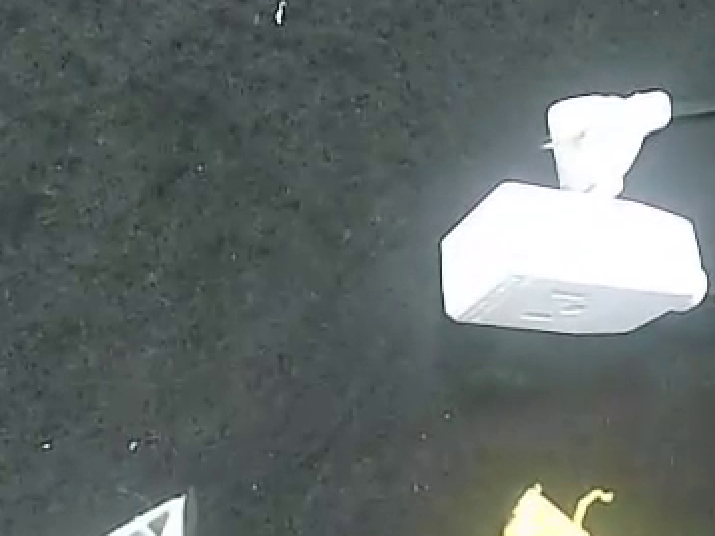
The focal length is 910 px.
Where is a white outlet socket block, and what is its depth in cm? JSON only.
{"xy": [547, 259], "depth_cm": 18.3}
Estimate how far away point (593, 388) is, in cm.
21.2
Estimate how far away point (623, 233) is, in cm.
18.8
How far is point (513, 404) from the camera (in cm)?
20.6
